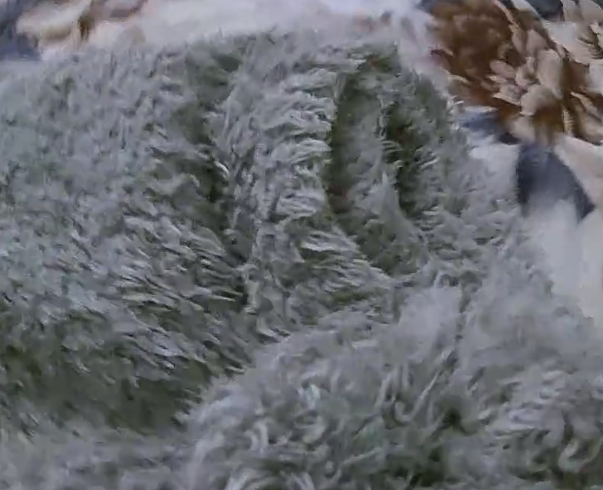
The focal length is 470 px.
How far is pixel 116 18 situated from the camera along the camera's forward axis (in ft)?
0.773

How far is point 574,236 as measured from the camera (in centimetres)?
19.6

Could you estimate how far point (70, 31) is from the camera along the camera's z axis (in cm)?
22.6

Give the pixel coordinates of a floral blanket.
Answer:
(594, 93)

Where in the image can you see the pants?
(418, 477)

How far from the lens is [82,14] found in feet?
0.761
